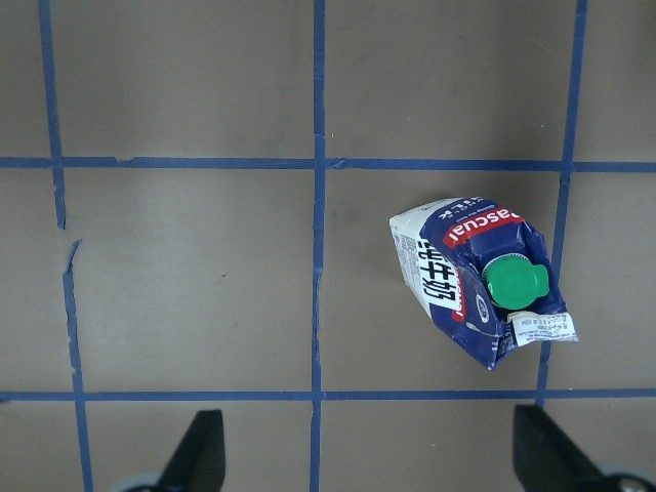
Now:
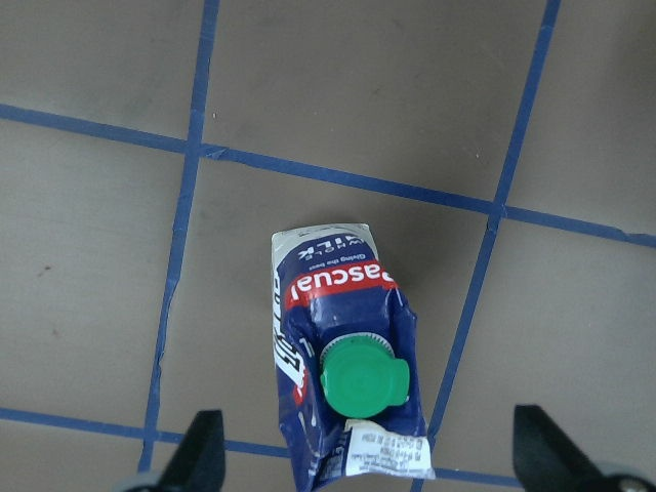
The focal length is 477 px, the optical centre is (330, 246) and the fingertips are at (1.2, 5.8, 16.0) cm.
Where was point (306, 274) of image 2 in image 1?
[457, 224]
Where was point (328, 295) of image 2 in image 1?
[478, 234]
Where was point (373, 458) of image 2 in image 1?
[534, 332]
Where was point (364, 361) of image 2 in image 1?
[514, 270]
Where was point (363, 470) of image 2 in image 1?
[530, 340]
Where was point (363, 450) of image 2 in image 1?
[525, 329]
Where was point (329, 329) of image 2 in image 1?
[485, 255]
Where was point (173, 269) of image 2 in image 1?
[317, 259]
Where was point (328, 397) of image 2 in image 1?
[495, 298]
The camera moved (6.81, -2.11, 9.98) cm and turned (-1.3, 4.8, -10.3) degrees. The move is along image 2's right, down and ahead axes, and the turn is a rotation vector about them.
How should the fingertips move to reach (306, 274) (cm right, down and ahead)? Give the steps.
Same point in image 1: (457, 224)
Lens distortion: small
With the camera's turn undone = (457, 224) rotated by (1.3, -4.8, 10.3) degrees = (418, 233)
Disparity in x = 418 - 306 = 112 px
Pixels from centre = 418 - 330 = 88 px
Depth = (focal length · move right - pixels from centre · move ahead) / disparity = (477 · 6.81 - 88 · 9.98) / 112 = (3248.37 - 878.24) / 112 = 2370.13 / 112 = 21.2 cm
Right of the camera = (x - centre x) · depth / focal length = (306 - 330) · 21.2 / 477 = -1.1 cm
Down from the camera = (y - centre y) · depth / focal length = (274 - 246) · 21.2 / 477 = 1.2 cm
From the fingertips = (right, down, depth) - fingertips = (-1.1, 1.2, 21.2) - (1.2, 5.8, 16.0) = (-2.3, -4.6, 5.2) cm
Would the fingertips close on that exact spot? no
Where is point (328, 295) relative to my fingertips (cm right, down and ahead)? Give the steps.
Same point in image 1: (478, 234)
Lens distortion: small
With the camera's turn undone = (478, 234) rotated by (1.3, -4.8, 10.3) degrees = (436, 246)
Disparity in x = 436 - 328 = 108 px
Pixels from centre = 436 - 330 = 106 px
Depth = (focal length · move right - pixels from centre · move ahead) / disparity = (477 · 6.81 - 106 · 9.98) / 108 = (3248.37 - 1057.88) / 108 = 2190.49 / 108 = 20.3 cm
Right of the camera = (x - centre x) · depth / focal length = (328 - 330) · 20.3 / 477 = -0.1 cm
Down from the camera = (y - centre y) · depth / focal length = (295 - 246) · 20.3 / 477 = 2.1 cm
From the fingertips = (right, down, depth) - fingertips = (-0.1, 2.1, 20.3) - (1.2, 5.8, 16.0) = (-1.3, -3.7, 4.3) cm
Would the fingertips close on that exact spot? no
